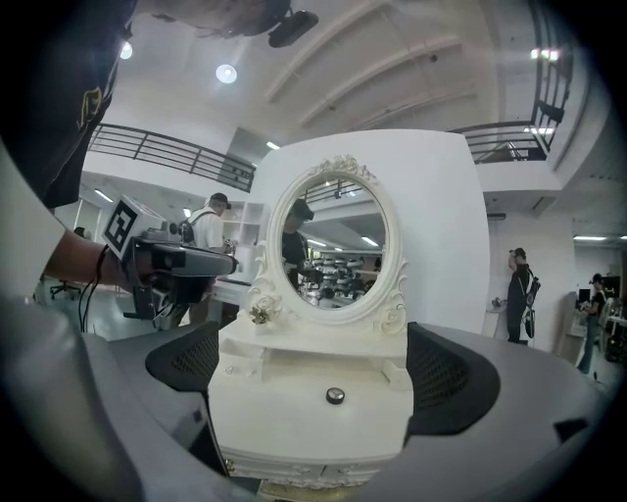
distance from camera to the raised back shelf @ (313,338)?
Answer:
49.8 cm.
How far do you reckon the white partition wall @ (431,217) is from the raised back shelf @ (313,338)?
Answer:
81.5 cm.
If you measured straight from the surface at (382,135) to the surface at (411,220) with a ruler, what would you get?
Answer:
84.9 cm.
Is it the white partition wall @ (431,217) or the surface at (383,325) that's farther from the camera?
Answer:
The white partition wall @ (431,217).
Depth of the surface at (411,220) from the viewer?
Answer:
72.2 cm.
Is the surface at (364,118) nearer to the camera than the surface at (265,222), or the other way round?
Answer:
The surface at (265,222).
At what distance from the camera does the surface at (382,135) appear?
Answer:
99.4 cm.
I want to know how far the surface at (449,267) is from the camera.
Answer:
55.0 cm.
